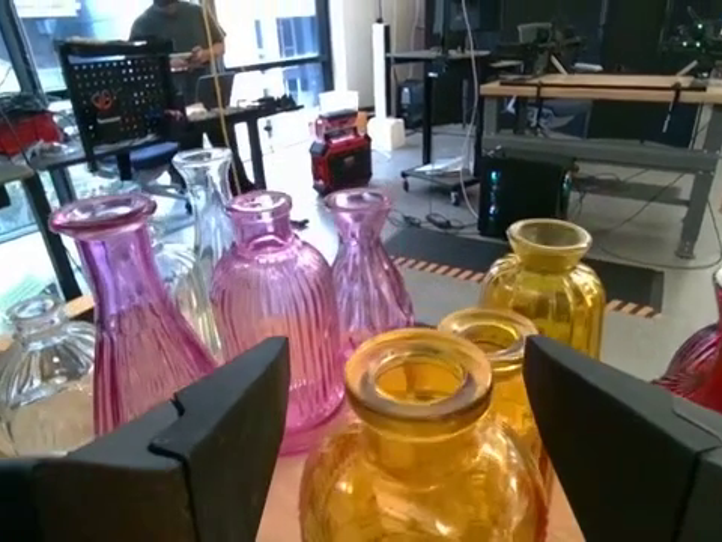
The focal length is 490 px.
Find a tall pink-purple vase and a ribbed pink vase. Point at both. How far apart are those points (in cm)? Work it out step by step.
Tall pink-purple vase: at (152, 359), depth ~ 18.9 cm
Ribbed pink vase: at (273, 286), depth ~ 22.6 cm
Difference across the image ~ 4.8 cm
Depth difference = 22.6 - 18.9 = 3.7 cm
Straight-line distance = sqrt(difference across the image**2 + depth difference**2) = sqrt(4.8**2 + 3.7**2) = 6.1 cm
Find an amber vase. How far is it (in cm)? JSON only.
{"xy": [540, 285], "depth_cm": 20.8}
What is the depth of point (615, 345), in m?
1.962
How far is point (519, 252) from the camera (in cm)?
21.2
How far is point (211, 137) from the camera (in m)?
2.525
